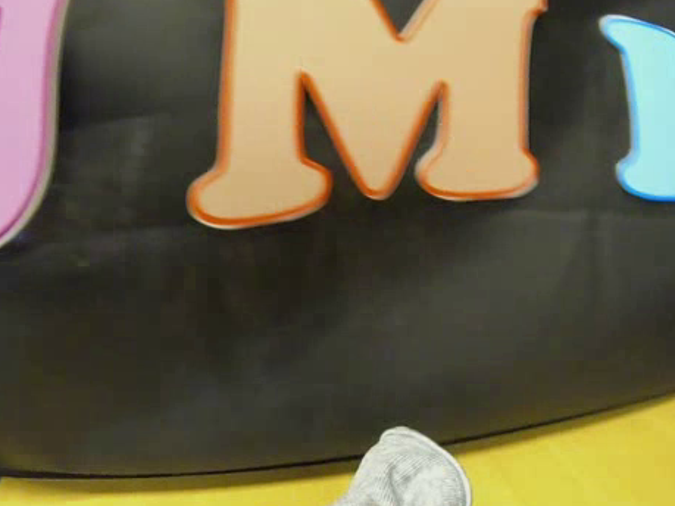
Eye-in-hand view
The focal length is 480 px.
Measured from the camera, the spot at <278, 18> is 15.0 in away.
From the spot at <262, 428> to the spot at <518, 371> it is 11.3 in.
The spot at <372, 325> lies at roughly 17.5 in from the camera.
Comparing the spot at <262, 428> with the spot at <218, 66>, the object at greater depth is the spot at <262, 428>.
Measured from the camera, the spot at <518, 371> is 18.7 in away.
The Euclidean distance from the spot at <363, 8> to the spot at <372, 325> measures 13.8 in.
